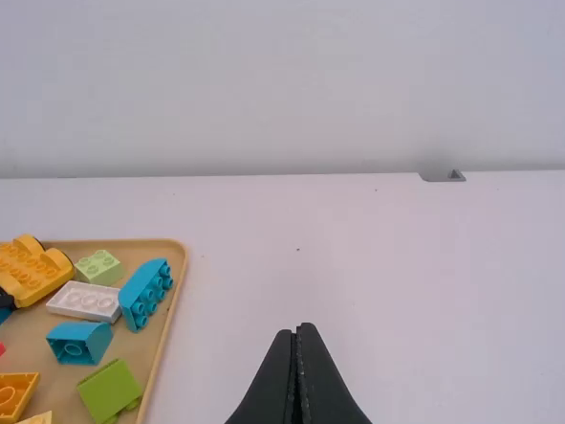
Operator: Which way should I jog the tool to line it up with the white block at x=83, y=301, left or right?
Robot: Left.
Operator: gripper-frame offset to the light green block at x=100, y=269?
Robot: Left 18.8cm, down 13.6cm, forward 22.8cm.
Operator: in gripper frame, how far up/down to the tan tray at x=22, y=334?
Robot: Down 16.1cm.
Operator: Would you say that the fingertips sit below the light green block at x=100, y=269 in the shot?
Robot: Yes.
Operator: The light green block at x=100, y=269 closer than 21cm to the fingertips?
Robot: No.
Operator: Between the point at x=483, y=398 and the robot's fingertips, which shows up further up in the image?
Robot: The robot's fingertips.
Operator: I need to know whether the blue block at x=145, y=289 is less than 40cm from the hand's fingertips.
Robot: Yes.
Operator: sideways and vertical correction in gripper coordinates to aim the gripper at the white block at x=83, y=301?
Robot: Left 19.0cm, down 14.5cm.
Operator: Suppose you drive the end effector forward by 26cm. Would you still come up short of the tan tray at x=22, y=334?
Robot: No.
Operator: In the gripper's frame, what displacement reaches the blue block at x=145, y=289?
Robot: Left 13.0cm, down 13.1cm, forward 19.0cm.
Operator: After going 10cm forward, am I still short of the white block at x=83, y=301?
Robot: Yes.
